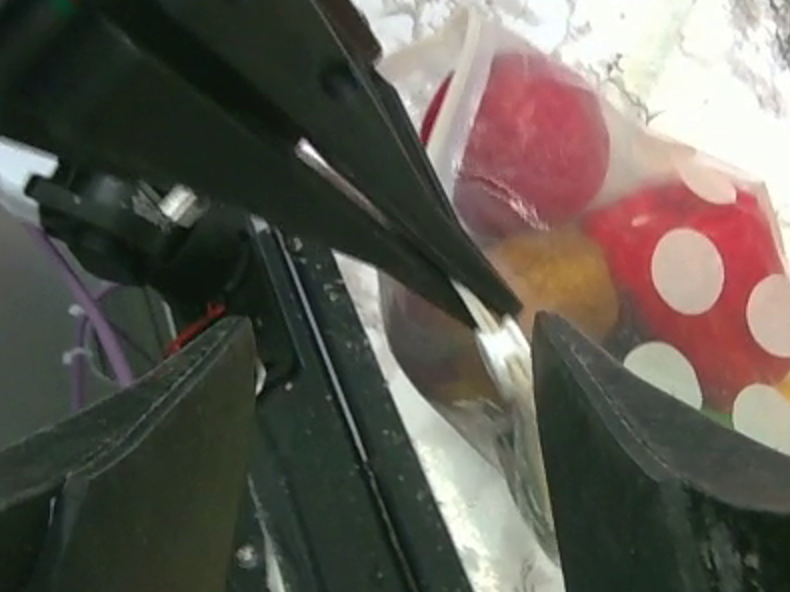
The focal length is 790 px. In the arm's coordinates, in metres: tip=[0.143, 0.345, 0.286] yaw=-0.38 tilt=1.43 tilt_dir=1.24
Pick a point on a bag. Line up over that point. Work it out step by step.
Bag: pixel (621, 231)
Where the gripper would land: (604, 549)
Offset right in the image ≈ 0.039 m
Offset up in the image ≈ 0.074 m
Image right, in the arm's axes = (cos(yaw), sin(yaw)) = (cos(-0.38), sin(-0.38)) = (0.929, -0.371)
Image up, in the arm's axes = (-sin(yaw), cos(yaw)) = (0.371, 0.929)
Move = offset right × image right + offset up × image up = 0.039 × (0.929, -0.371) + 0.074 × (0.371, 0.929) = (0.064, 0.054) m
Target = tip + move = (0.143, 0.345) + (0.064, 0.054) = (0.207, 0.399) m
Length of the move = √(0.064² + 0.054²) = 0.084 m
Lined up before the move (within 0.02 m)? 0.084 ≥ 0.02, so no
